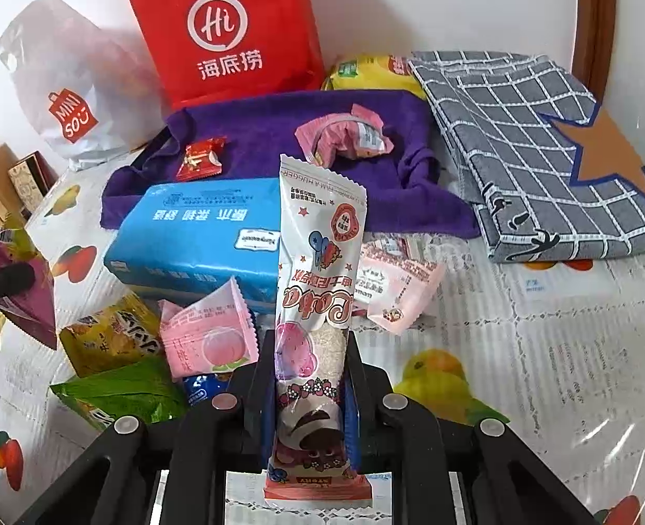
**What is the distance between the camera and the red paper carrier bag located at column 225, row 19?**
About 30.1 cm from the camera.

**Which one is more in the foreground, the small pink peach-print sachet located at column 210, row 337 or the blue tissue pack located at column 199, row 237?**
The small pink peach-print sachet is closer.

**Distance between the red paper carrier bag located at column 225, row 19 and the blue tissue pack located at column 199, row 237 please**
About 30.9 cm.

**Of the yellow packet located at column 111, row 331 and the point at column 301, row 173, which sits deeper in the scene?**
The yellow packet located at column 111, row 331 sits farther back.

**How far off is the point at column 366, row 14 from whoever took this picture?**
The depth is 38.2 cm.

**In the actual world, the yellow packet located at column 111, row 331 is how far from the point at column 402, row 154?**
About 28.9 cm apart.

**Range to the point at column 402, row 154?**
Its depth is about 29.1 cm.

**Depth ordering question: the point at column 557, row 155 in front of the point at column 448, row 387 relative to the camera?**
No

